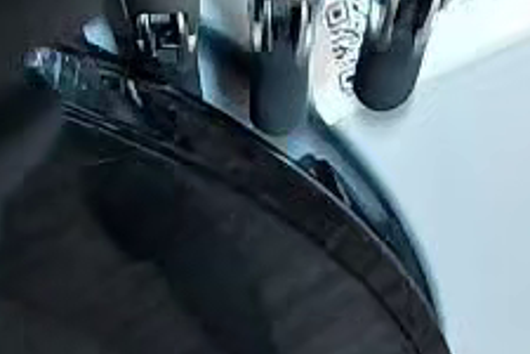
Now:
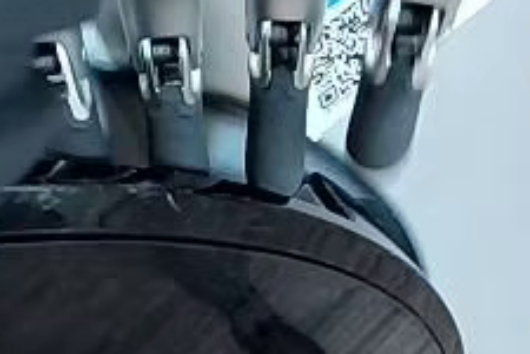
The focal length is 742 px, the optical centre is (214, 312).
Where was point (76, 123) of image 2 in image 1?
out of view
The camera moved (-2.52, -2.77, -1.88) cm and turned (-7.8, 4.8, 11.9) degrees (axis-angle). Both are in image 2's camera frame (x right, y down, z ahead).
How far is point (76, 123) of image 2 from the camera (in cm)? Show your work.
Match in image 1: out of view, so can't triangulate
Depth by eye: about 13.1 cm
